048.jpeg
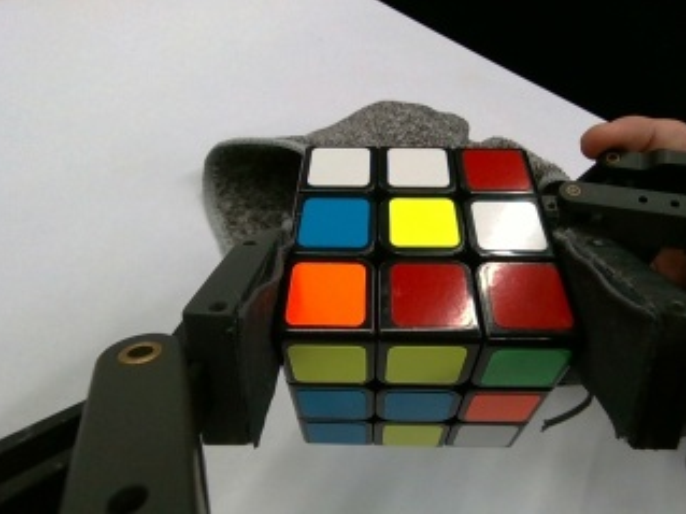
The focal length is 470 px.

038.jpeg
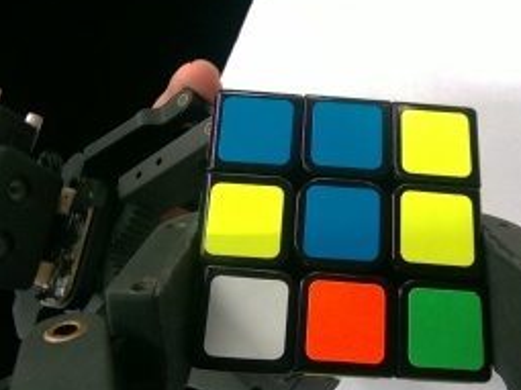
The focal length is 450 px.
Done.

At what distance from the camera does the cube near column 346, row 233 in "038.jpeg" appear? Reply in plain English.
About 3.4 in.
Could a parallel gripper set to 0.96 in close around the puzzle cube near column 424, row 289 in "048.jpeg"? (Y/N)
N
